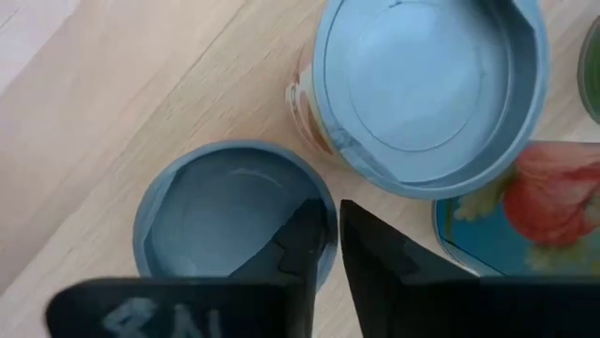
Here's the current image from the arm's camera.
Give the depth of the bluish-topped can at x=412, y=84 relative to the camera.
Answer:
around 3.2in
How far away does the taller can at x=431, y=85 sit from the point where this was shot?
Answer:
around 3.2in
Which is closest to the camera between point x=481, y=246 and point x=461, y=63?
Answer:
point x=461, y=63
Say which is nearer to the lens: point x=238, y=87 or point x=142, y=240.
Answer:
point x=142, y=240
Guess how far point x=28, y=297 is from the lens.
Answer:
around 4.8in
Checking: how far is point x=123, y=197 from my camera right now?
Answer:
around 4.8in
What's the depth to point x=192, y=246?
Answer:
around 4.1in
